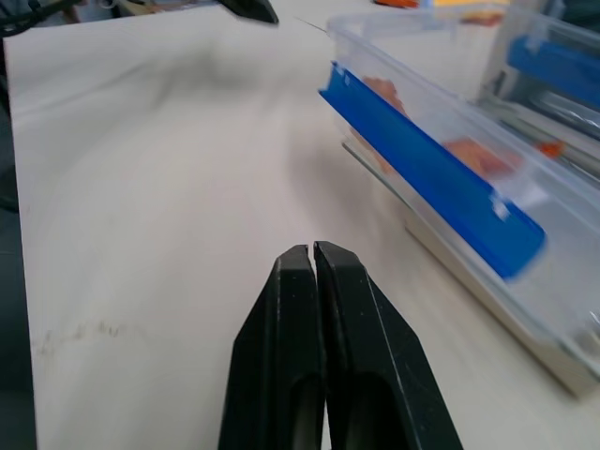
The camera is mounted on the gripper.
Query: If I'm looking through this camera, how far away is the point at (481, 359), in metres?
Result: approx. 0.162 metres
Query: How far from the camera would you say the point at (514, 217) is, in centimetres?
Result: approx. 12.8 centimetres
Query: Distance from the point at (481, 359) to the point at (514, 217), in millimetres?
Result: approx. 71 millimetres
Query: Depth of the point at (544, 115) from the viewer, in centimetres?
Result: approx. 26.3 centimetres
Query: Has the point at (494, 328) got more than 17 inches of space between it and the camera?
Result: no
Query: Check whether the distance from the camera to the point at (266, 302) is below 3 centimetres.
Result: no
